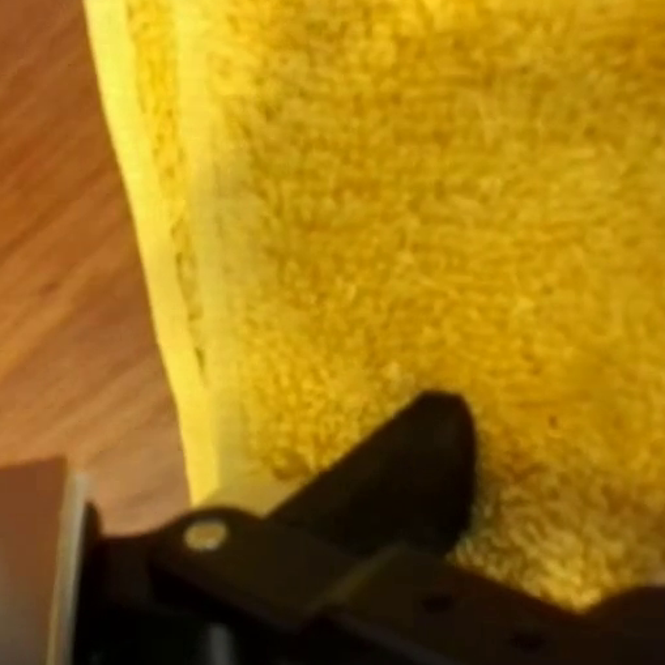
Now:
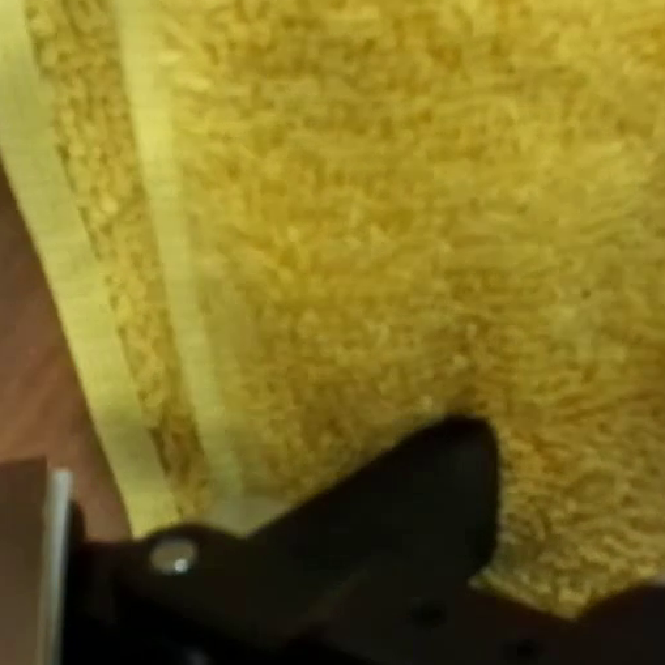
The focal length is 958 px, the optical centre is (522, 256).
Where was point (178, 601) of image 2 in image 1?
on the gripper
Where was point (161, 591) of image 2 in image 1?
on the gripper
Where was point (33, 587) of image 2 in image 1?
on the gripper
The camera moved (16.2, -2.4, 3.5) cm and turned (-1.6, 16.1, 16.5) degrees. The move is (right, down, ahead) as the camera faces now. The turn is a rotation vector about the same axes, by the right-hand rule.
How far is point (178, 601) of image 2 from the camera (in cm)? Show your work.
Match in image 1: it moves with the camera, so can't triangulate
Depth ≈ 9.0 cm
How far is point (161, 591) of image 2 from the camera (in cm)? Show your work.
Match in image 1: it moves with the camera, so can't triangulate
Depth ≈ 9.2 cm
